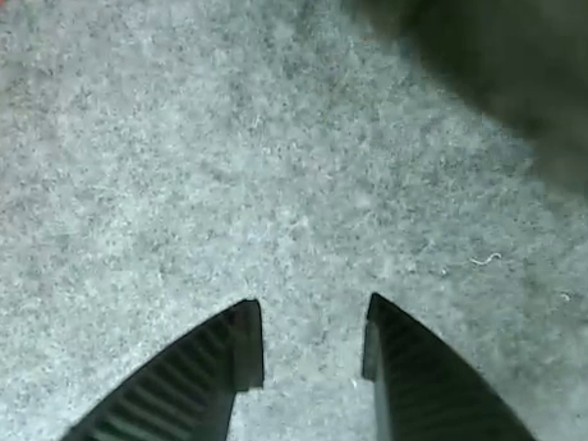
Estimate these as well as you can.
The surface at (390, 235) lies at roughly 18.9 cm from the camera.
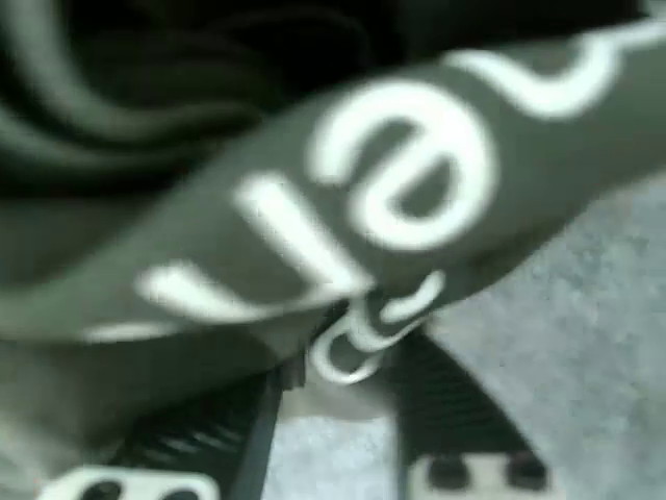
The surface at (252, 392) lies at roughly 10.1 cm from the camera.
